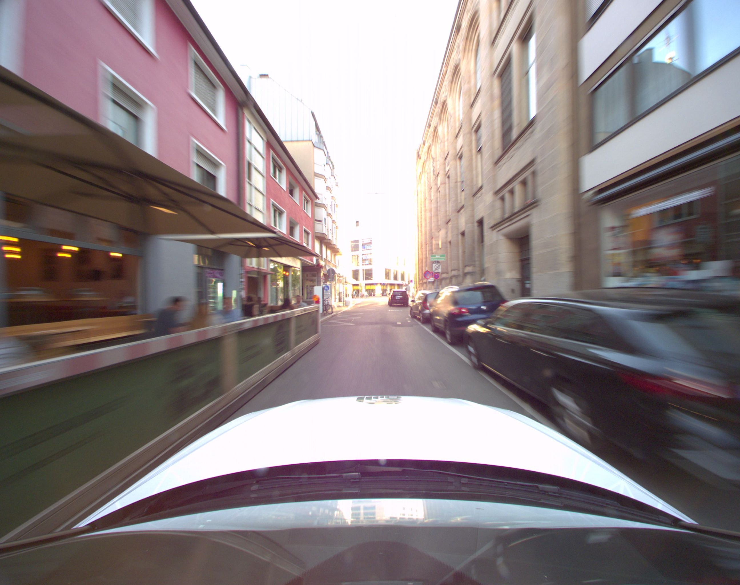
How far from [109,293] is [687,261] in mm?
16405

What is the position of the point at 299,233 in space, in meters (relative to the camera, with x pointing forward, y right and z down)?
(20.67, -5.68, -4.21)

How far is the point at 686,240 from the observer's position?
7.31m

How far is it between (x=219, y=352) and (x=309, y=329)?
14.3 ft

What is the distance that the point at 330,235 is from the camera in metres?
30.3

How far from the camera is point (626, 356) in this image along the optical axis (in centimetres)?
221

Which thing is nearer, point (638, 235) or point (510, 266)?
point (638, 235)

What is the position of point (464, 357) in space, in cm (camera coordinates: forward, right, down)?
(638, 206, 151)

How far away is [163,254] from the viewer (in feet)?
24.9

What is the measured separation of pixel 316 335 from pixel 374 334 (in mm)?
2398

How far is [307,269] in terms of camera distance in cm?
2809

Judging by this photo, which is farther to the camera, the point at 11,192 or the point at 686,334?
the point at 11,192

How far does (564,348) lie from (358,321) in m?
12.6

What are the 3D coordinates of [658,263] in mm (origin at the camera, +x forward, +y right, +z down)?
(6893, 7052, -662)

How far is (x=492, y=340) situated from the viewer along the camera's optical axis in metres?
4.47

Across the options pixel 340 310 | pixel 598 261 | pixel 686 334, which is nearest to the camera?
pixel 686 334

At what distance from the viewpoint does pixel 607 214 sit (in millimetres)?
6939

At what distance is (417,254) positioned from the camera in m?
38.1

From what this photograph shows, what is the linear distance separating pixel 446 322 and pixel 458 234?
1372cm

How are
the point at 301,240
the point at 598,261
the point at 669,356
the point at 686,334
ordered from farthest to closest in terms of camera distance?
the point at 301,240, the point at 598,261, the point at 686,334, the point at 669,356

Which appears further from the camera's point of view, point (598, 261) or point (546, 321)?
point (598, 261)

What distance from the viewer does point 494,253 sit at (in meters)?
12.6

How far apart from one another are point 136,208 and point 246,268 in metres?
7.91
